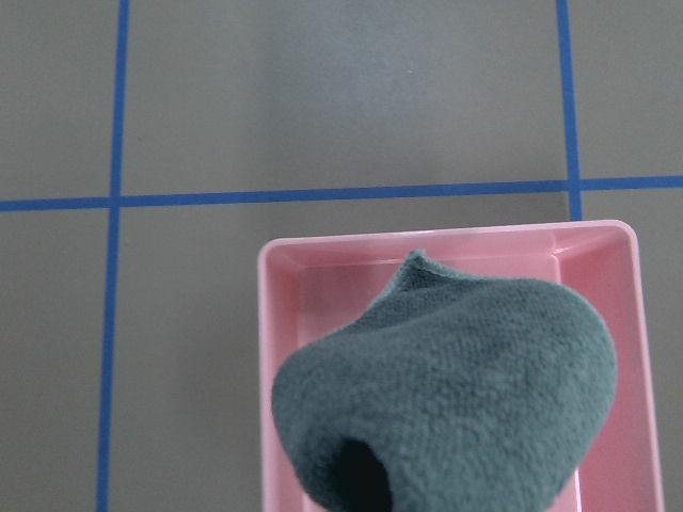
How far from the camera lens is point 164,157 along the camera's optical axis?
44.5cm

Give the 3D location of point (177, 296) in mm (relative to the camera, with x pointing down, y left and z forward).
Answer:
(36, 145, 432)

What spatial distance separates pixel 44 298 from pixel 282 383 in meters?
0.37

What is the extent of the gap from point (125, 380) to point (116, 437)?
0.161 ft

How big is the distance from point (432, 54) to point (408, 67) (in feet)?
0.08

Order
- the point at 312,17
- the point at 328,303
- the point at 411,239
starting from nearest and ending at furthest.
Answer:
1. the point at 411,239
2. the point at 328,303
3. the point at 312,17

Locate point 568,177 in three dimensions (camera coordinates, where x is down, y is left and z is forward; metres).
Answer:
(-0.066, -0.194, 0.425)

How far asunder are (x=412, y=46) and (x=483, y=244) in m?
0.20

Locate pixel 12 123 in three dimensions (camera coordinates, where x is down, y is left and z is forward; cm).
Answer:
(-12.2, 30.6, 45.6)

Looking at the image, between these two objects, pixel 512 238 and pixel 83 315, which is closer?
pixel 512 238

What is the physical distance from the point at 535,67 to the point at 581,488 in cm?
35.6

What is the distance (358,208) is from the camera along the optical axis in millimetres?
432

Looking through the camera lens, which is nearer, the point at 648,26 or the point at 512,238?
the point at 512,238

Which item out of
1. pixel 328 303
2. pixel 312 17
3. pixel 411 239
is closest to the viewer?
pixel 411 239

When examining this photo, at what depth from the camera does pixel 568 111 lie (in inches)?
16.97

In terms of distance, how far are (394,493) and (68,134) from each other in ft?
1.48

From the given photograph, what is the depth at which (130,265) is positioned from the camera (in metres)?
0.44

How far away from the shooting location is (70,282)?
43.8 centimetres

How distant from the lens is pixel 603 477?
361 mm

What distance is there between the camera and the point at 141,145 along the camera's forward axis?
0.45 meters

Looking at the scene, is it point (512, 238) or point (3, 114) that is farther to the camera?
point (3, 114)

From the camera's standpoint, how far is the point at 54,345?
433 mm

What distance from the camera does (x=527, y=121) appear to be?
1.417 feet
